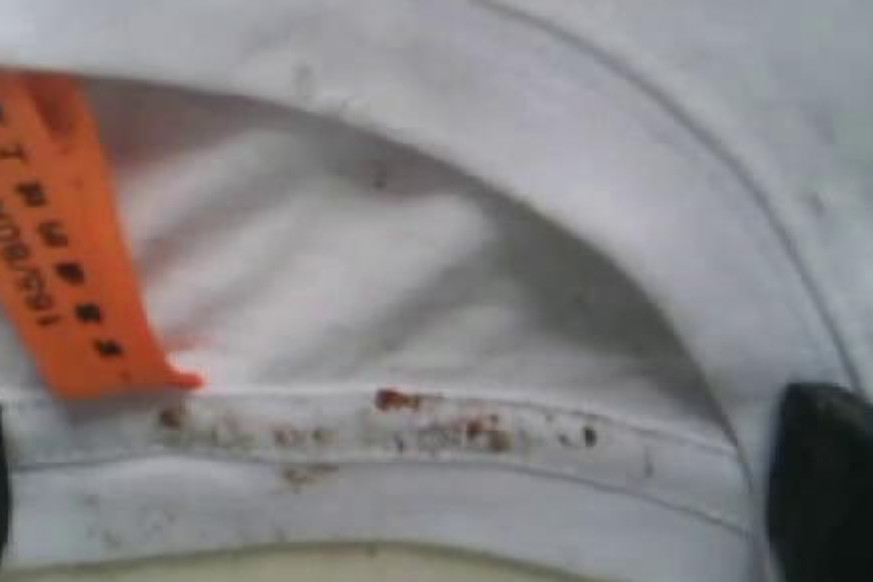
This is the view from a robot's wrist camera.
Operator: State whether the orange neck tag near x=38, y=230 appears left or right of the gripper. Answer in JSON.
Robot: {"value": "left"}
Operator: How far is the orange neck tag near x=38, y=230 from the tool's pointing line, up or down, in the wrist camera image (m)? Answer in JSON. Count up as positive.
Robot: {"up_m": 0.032}
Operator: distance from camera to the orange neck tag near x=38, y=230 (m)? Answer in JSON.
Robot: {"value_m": 0.104}
